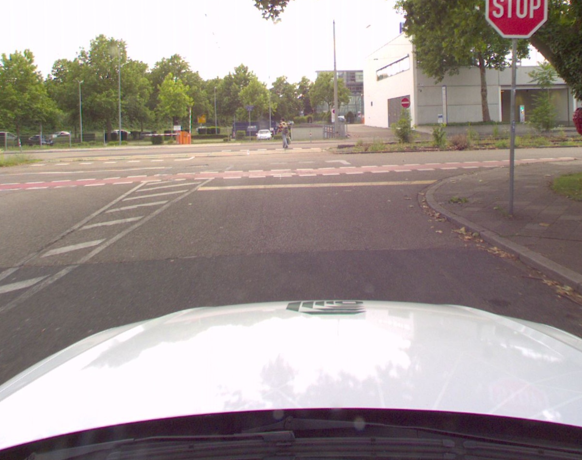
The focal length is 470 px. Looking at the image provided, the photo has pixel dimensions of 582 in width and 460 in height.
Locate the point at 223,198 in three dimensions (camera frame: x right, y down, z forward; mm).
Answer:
(-1290, -623, 9376)

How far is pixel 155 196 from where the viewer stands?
10.1 m

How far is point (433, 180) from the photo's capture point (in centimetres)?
1159

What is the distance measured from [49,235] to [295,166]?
990cm

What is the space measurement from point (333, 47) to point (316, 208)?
3153 cm

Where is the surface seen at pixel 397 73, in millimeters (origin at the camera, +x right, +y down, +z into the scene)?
(11720, -16542, 48273)

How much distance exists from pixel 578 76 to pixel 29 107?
7221 centimetres

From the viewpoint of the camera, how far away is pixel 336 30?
36187 mm

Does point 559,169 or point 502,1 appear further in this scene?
point 559,169

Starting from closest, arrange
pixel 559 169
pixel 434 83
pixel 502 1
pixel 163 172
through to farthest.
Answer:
pixel 502 1, pixel 559 169, pixel 163 172, pixel 434 83

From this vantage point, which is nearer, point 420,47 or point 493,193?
point 493,193

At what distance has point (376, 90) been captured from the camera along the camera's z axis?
58.0m

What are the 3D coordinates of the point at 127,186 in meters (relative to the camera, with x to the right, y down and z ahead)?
(-4.07, -1.12, 12.15)

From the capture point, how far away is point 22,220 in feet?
27.1

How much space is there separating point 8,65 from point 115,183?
2497 inches

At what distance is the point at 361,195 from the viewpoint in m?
9.65

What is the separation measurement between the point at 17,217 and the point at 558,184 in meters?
9.80

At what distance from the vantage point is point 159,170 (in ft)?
52.5

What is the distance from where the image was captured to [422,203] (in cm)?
873

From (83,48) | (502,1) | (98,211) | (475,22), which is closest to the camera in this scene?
(502,1)

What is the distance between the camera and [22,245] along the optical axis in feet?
21.4

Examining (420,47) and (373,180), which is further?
(420,47)

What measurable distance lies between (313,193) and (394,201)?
1843 mm
